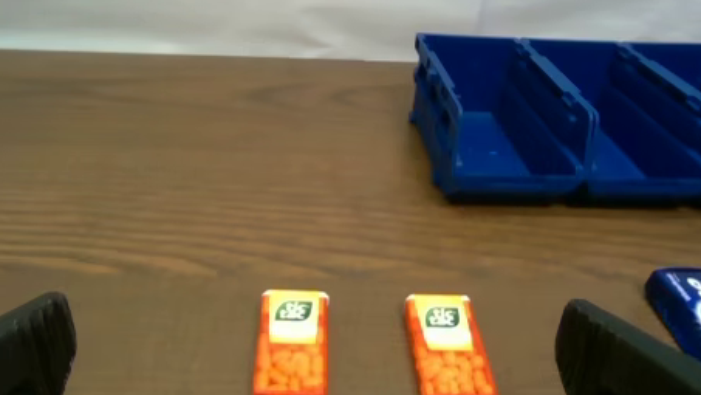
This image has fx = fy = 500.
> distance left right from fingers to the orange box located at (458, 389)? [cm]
About 7.0 cm right, I think.
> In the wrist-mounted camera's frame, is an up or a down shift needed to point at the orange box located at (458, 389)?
Move down in the image.
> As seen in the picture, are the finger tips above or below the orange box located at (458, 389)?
In the picture, the finger tips are above the orange box located at (458, 389).
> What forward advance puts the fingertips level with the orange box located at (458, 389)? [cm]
Estimated 10.2 cm.
